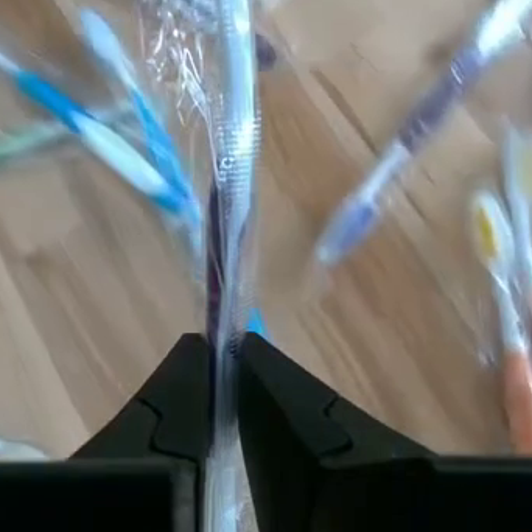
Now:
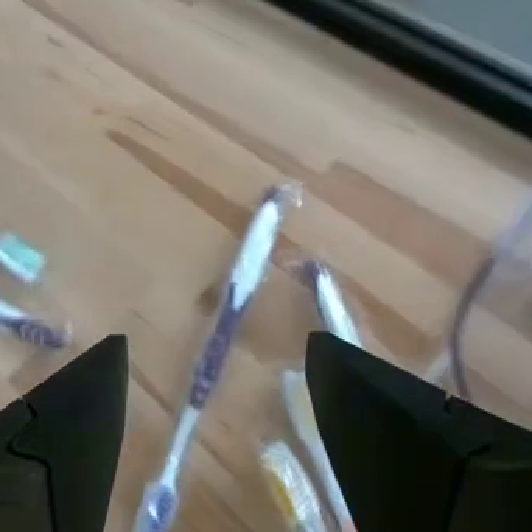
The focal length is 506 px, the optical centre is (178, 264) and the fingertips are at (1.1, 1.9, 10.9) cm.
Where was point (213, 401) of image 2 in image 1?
[424, 152]
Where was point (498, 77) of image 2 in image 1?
out of view
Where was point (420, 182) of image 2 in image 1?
out of view
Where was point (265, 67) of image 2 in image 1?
out of view
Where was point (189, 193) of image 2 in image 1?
out of view
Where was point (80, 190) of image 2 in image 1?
out of view
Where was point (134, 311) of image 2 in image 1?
[355, 47]
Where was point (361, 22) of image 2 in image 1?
out of view
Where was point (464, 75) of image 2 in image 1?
out of view
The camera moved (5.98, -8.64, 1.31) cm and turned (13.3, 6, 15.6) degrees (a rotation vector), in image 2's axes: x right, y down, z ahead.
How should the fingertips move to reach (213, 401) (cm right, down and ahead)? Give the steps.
In image 1: (424, 152)
Lens distortion: small
With the camera's turn undone = (424, 152) rotated by (-13.3, -6, -15.6) degrees = (334, 222)
Shift in y = 222 - 401 = -179 px
Pixels from centre = 222 - 264 = -42 px
Depth = (focal length * move down - pixels from centre * move ahead) / shift = (506 * (-8.64) - (-42) * 1.31) / (-179) = (-4371.84 - (-55.02)) / (-179) = -4316.82 / (-179) = 24.1 cm
Right of the camera = (x - centre x) * depth / focal length = (213 - 178) * 24.1 / 506 = 1.7 cm
Down from the camera = (y - centre y) * depth / focal length = (401 - 264) * 24.1 / 506 = 6.5 cm
Offset = (right, down, depth) - fingertips = (1.7, 6.5, 24.1) - (1.1, 1.9, 10.9) = (0.6, 4.6, 13.2) cm
Is that point where the fingertips would close? no
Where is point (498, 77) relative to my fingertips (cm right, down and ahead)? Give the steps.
In image 1: out of view, so can't triangulate
Estimated depth ~ 27.1 cm
Right of the camera ~ 17.4 cm
Down from the camera ~ -10.2 cm
Offset = (right, down, depth) - fingertips = (17.4, -10.2, 27.1) - (1.1, 1.9, 10.9) = (16.3, -12.1, 16.2) cm
Is that point where the fingertips would close? no
